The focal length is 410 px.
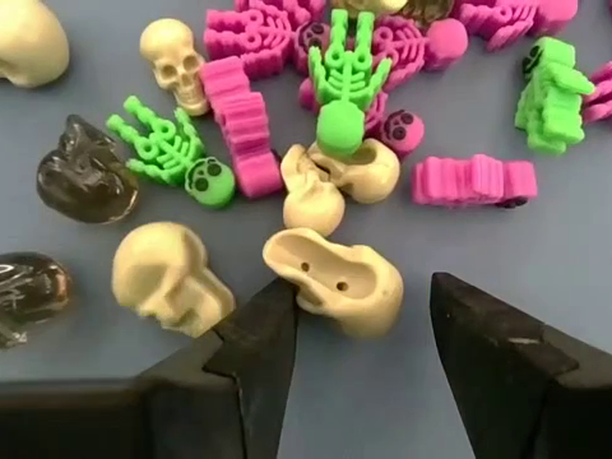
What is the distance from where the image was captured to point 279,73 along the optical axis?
11.5 cm

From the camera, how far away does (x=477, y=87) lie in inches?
4.69

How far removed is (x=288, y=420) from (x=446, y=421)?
4.1 cm

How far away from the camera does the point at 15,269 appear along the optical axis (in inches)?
3.75

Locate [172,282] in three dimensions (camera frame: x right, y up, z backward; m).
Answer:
(-0.029, -0.012, -0.092)

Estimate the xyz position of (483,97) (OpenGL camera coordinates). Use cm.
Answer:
(5.2, 3.9, -11.9)

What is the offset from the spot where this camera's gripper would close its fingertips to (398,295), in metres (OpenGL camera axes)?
(0.007, 0.003, 0.012)

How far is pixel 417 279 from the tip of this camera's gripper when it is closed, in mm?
16

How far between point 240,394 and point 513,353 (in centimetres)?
4.4

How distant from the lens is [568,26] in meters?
0.123

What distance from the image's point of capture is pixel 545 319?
0.112 meters

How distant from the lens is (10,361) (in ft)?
0.337

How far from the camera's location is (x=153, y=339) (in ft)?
0.346

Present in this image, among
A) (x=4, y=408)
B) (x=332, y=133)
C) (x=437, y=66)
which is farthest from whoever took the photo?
(x=437, y=66)

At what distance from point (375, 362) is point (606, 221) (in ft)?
0.260

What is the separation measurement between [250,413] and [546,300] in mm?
89

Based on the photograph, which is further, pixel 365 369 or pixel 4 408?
pixel 365 369

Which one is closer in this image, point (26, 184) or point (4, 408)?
point (4, 408)

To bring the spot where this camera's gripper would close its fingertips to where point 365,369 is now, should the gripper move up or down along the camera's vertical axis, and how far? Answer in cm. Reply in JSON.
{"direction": "down", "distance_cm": 1.8}

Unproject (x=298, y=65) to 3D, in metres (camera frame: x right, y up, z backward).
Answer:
(-0.002, 0.045, -0.113)

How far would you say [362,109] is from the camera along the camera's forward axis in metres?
0.101

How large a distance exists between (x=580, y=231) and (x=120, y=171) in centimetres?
12.6

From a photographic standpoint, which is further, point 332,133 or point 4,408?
point 332,133

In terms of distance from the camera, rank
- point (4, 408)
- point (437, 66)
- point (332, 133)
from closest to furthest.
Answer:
1. point (4, 408)
2. point (332, 133)
3. point (437, 66)

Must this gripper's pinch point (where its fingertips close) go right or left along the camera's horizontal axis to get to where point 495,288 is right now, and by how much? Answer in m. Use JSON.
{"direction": "right", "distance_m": 0.038}

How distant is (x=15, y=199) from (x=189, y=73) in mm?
55

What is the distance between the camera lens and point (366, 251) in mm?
97
